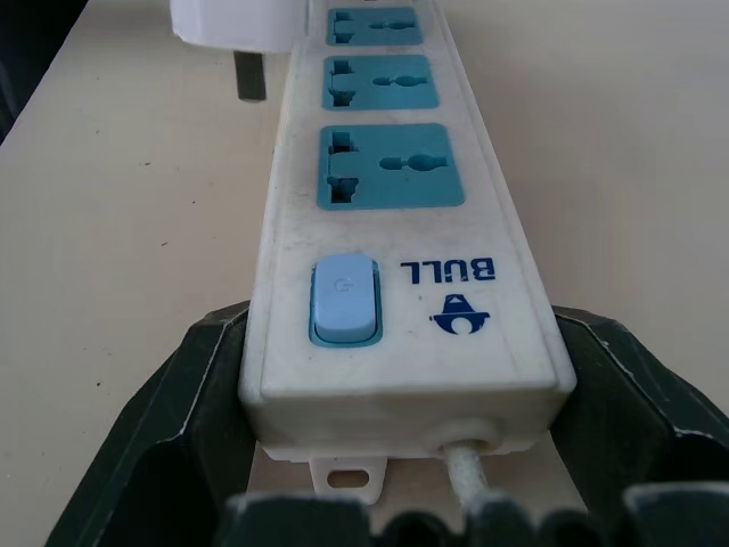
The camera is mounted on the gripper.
Depth check: which is nearer the camera, the power strip at (401, 217) or point (202, 252)?
power strip at (401, 217)
Depth check: which is nearer the camera, point (381, 403) or point (150, 173)?
point (381, 403)
Give an estimate of the distance between point (150, 173) and point (437, 267). Use centimetres.
11.7
Compute the depth of point (483, 300) in camera coordinates. Use centimetres.
7.8
What's the distance from my viewpoint to point (387, 361), in centimetres?
7.1
Straight-line distance, point (202, 252) to the power strip at (401, 217), in centimetres?
7.0
What's the distance from my viewpoint to point (437, 267), in centimetres?
8.2
